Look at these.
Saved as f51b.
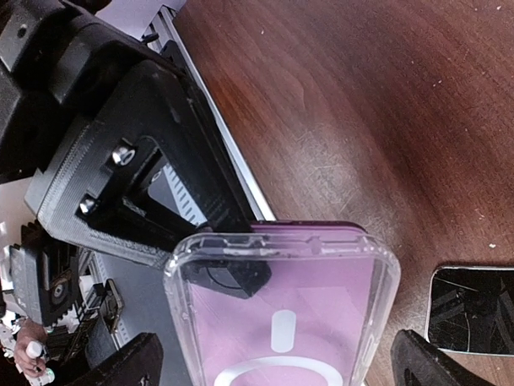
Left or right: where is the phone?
right

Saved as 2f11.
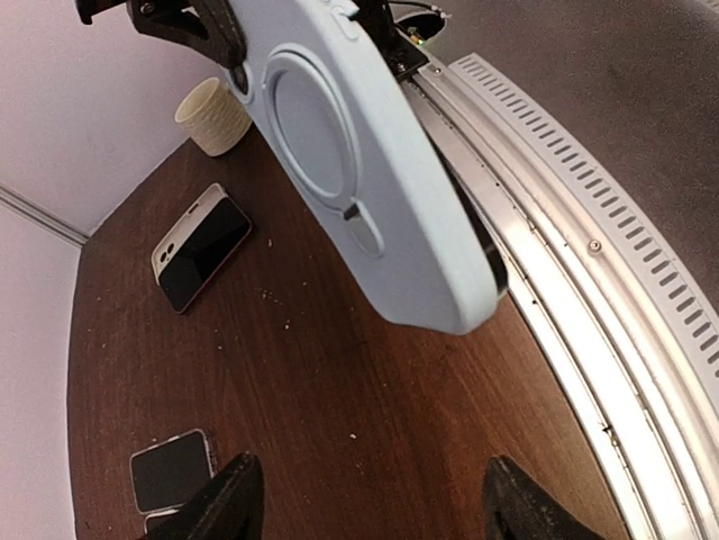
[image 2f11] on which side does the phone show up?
left

